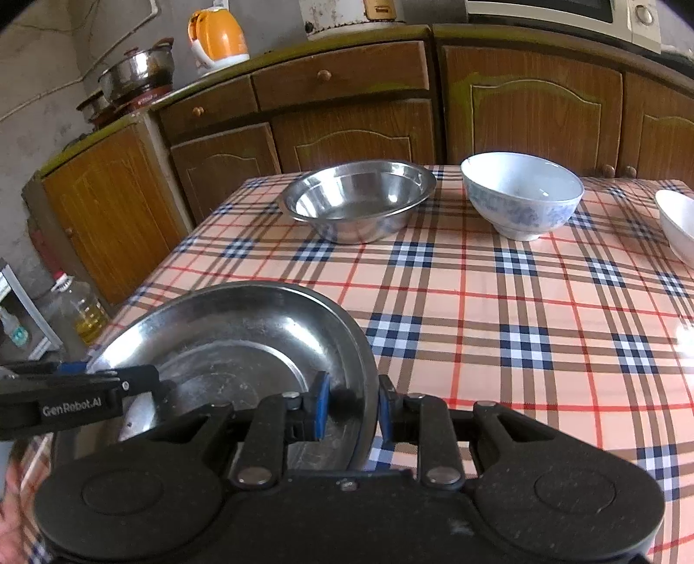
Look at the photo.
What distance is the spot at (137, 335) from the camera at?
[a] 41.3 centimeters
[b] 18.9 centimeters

[b] 18.9 centimeters

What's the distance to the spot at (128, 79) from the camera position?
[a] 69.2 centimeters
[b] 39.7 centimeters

[a] 69.2 centimeters

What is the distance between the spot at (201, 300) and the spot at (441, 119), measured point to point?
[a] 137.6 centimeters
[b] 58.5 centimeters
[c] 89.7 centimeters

[b] 58.5 centimeters

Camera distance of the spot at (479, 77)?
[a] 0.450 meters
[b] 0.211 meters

[a] 0.450 meters

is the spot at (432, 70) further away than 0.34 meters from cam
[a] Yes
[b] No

[a] Yes

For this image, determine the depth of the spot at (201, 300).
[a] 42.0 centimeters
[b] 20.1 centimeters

[b] 20.1 centimeters

